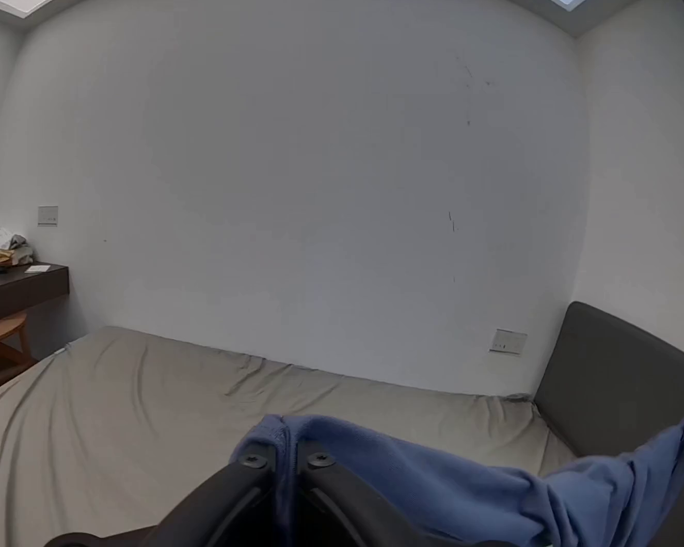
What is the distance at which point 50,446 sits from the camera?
352mm

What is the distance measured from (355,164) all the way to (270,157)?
0.968 ft

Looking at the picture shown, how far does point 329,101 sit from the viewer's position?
3.116 feet

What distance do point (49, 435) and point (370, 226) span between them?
1150mm

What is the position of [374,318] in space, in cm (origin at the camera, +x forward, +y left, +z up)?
(106.8, -12.1, -16.3)

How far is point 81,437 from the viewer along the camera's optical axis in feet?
1.405

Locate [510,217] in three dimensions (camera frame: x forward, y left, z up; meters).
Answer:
(1.028, -0.656, 0.228)

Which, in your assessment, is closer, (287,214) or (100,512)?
(100,512)

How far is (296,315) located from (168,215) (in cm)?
62.7

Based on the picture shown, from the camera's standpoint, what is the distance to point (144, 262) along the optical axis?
39.28 inches

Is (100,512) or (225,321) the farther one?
(225,321)

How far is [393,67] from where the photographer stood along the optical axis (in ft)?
3.073

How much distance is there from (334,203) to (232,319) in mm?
571

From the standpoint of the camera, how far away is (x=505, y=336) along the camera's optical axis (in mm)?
1097

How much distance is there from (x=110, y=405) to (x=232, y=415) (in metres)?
0.360

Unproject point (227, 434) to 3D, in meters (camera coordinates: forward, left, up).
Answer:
(0.633, 0.282, -0.411)

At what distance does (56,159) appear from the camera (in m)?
0.891

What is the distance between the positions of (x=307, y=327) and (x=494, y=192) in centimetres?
87.4

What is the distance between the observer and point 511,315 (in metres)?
1.085

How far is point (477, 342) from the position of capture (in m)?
1.098
